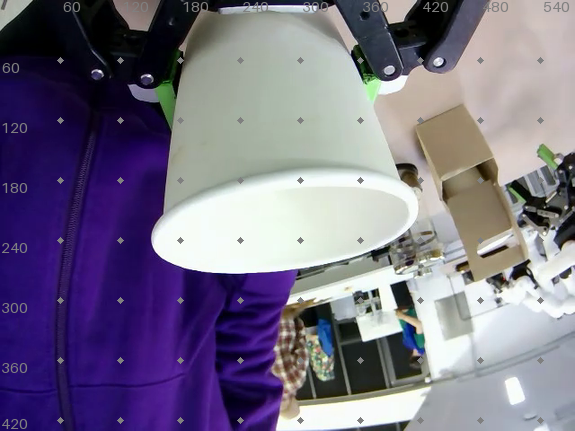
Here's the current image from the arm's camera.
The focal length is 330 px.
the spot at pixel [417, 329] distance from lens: 12.2 ft
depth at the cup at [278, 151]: 0.2 ft
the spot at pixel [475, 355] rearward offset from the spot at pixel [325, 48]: 15.5 ft
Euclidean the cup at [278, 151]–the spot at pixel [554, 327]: 21.7 ft
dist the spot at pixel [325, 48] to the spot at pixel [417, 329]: 14.1 ft
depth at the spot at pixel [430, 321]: 17.7 ft
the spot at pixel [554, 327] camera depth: 13.5 ft
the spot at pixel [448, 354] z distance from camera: 16.6 ft
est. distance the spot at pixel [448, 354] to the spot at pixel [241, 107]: 21.0 ft
